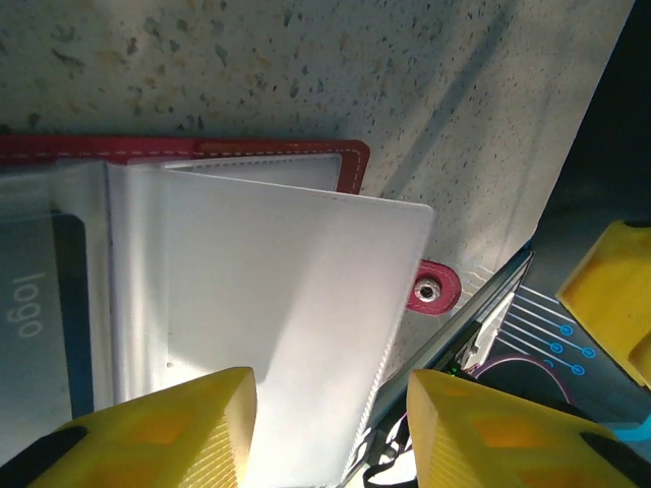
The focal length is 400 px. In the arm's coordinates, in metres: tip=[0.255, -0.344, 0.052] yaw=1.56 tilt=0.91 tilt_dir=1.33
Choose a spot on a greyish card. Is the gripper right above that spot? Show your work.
Greyish card: pixel (31, 305)
Going straight down, the gripper lands at: (222, 309)
Offset right in the image ≈ -0.037 m
Offset up in the image ≈ 0.037 m
Image right, in the arm's axes = (cos(yaw), sin(yaw)) = (cos(1.56), sin(1.56)) = (0.011, 1.000)
Image up, in the arm's axes = (-sin(yaw), cos(yaw)) = (-1.000, 0.011)
Move = offset right × image right + offset up × image up = -0.037 × (0.011, 1.000) + 0.037 × (-1.000, 0.011) = (-0.037, -0.037) m
Goal = tip + move = (0.255, -0.344) + (-0.037, -0.037) = (0.218, -0.381) m
Distance to move = √((-0.037)² + (-0.037)²) = 0.052 m
Lined up (within 0.02 m)? 0.052 ≥ 0.02, so no
